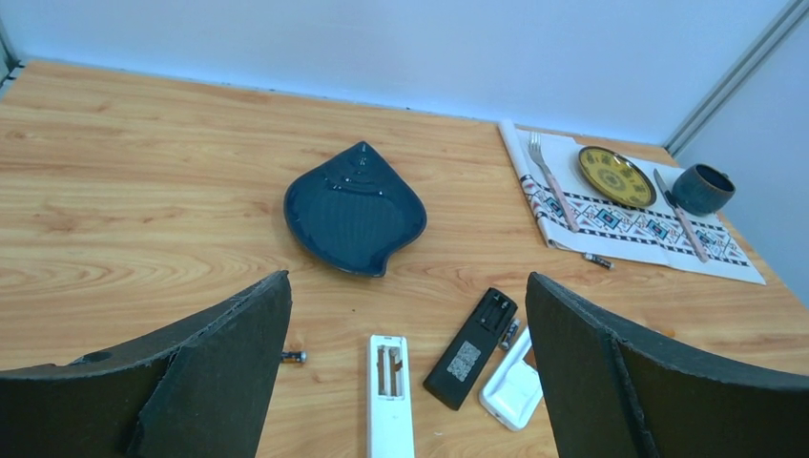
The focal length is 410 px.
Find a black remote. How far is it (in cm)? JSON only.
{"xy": [450, 379], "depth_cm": 38.3}
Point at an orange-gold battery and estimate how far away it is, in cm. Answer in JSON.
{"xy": [299, 358], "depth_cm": 36.4}
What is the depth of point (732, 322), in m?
0.569
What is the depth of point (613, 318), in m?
0.106
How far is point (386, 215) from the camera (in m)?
0.499
